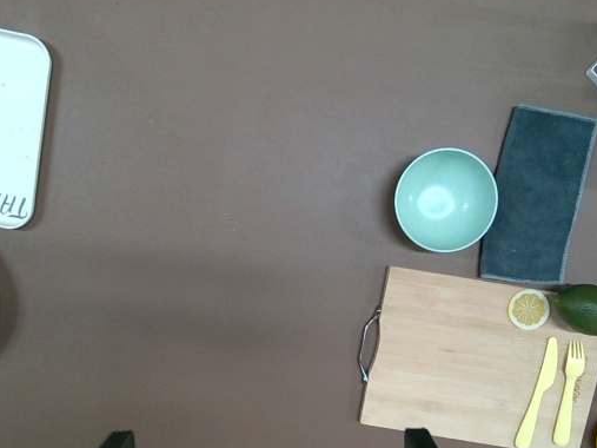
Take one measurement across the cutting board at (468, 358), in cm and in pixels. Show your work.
Physical span ≈ 32.0 cm
Opposite edges: (378, 344), (596, 380)
Span in the image = √((596 − 378)² + (380 − 344)²) = 221 px
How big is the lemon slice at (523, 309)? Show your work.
Physical span ≈ 5.8 cm
Opposite edges: (508, 309), (549, 309)
Span in the image = 549 − 508 = 41 px
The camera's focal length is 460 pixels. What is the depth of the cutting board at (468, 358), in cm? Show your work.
Distance = focal length × physical span / span in the image = 460 × 32.0 / 221 = 66.6 cm
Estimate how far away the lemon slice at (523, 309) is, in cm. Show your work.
Distance = focal length × physical span / span in the image = 460 × 5.8 / 41 = 65.1 cm
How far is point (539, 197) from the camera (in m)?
0.63
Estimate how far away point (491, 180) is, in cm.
58.7
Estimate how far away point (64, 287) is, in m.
0.66
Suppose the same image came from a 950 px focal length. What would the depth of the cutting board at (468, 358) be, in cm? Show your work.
Distance = focal length × physical span / span in the image = 950 × 32.0 / 221 = 137.6 cm
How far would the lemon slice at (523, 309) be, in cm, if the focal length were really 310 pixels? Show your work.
Distance = focal length × physical span / span in the image = 310 × 5.8 / 41 = 43.9 cm
